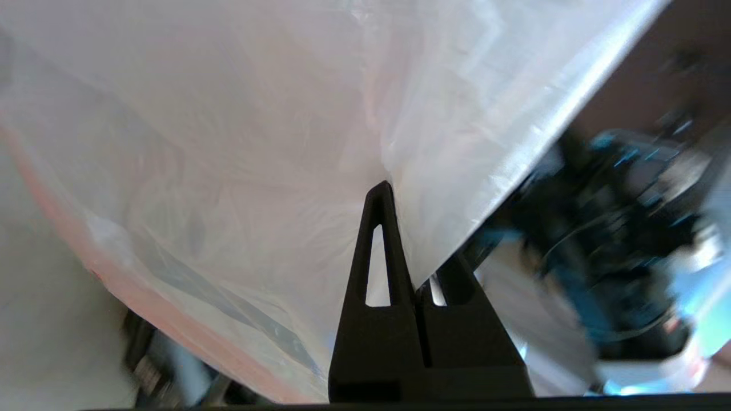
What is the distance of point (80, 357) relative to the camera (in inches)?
29.32

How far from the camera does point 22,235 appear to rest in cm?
60.6

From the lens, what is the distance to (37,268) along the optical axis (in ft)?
2.11

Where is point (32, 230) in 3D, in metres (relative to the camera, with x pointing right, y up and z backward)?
(-0.550, -0.034, -0.609)

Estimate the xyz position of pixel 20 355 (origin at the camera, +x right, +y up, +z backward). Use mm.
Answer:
(-631, -266, -675)

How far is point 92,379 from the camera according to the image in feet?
2.50

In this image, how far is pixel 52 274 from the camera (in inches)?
26.08

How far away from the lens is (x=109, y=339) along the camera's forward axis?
75.5 centimetres

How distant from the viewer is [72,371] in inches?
29.35

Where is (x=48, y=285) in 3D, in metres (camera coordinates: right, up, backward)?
(-0.572, -0.136, -0.666)

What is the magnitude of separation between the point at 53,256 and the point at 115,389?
0.32 m

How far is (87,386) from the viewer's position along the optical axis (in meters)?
0.77

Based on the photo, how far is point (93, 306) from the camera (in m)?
0.72
